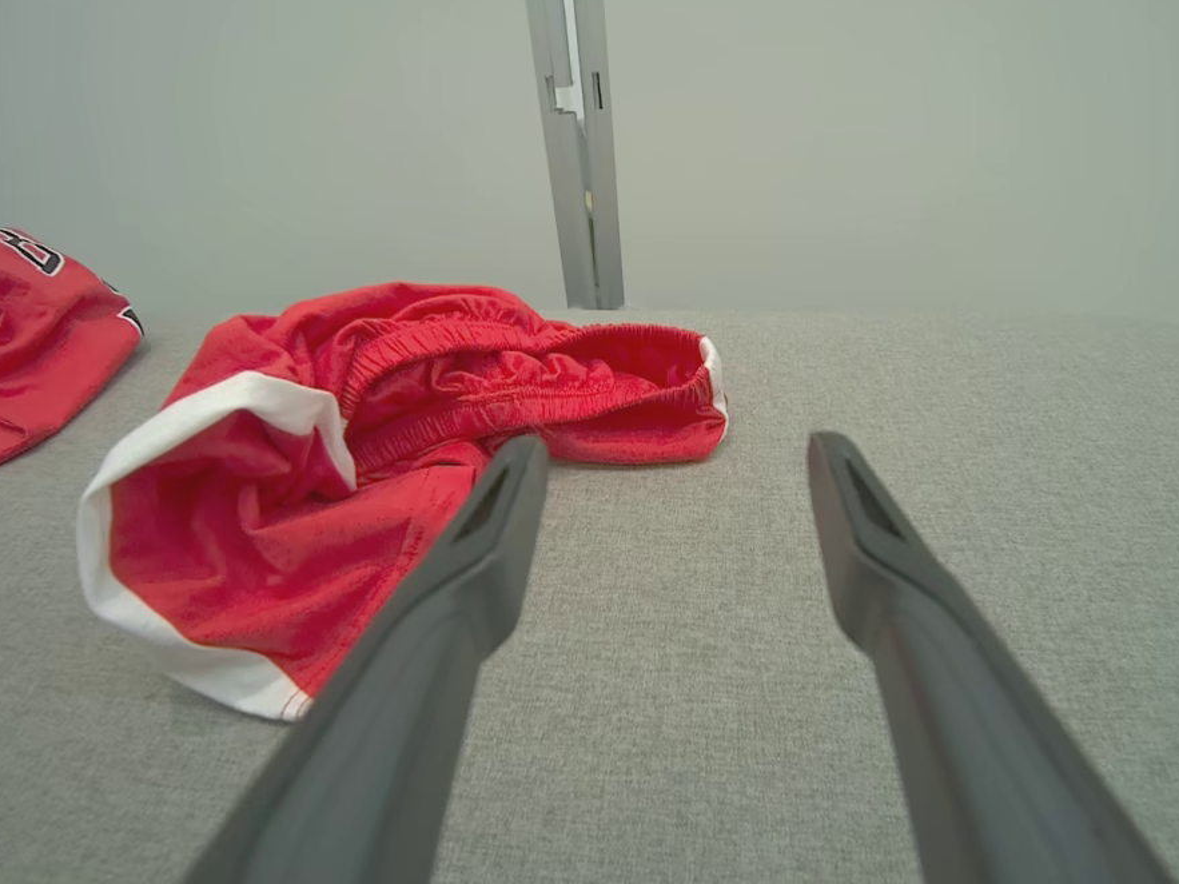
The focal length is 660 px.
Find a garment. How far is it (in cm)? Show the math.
Location: (275, 498)
Endpoints: (105, 618), (565, 324)
Apparent span = √((565 - 105)² + (618 - 324)²) = 546 px
Real span ≈ 20.7 cm
Distance = focal length · real span / apparent span = 660 · 20.7 / 546 = 25.0 cm
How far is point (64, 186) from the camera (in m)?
0.80
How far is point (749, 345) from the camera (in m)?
0.42
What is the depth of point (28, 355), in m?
0.39
